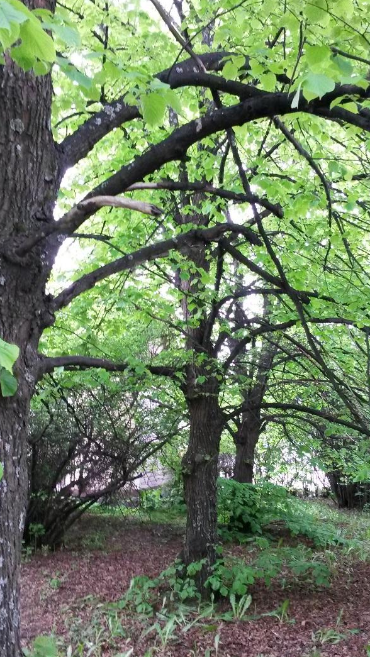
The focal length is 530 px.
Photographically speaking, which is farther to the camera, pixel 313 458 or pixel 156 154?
pixel 313 458

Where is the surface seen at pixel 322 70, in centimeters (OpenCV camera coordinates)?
(52, -98, 203)

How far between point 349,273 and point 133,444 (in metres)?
4.05

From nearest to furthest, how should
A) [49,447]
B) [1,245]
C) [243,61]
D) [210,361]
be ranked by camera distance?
[1,245], [243,61], [210,361], [49,447]

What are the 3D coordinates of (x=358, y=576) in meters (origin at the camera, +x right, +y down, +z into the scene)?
(2.25, 3.23, 6.73)

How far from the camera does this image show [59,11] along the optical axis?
3.96 m

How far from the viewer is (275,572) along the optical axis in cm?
581

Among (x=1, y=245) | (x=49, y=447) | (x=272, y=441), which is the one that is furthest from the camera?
(x=272, y=441)

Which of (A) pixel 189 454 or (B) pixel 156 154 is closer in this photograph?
(B) pixel 156 154

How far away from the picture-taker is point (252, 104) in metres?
2.70

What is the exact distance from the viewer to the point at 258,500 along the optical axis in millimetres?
8649

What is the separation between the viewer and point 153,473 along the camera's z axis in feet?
29.5

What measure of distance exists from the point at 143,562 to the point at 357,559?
3124mm

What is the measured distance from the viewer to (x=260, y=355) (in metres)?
7.77

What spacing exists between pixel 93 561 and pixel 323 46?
6750mm

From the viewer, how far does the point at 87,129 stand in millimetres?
2914

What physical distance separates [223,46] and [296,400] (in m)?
6.07

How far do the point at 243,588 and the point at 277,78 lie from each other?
4762mm

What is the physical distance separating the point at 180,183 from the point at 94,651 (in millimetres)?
3916

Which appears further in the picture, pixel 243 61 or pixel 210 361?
pixel 210 361

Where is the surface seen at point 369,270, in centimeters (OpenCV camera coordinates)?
(218, -68, 625)

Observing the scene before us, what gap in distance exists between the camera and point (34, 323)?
2.55 metres

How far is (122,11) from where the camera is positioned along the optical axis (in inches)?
226
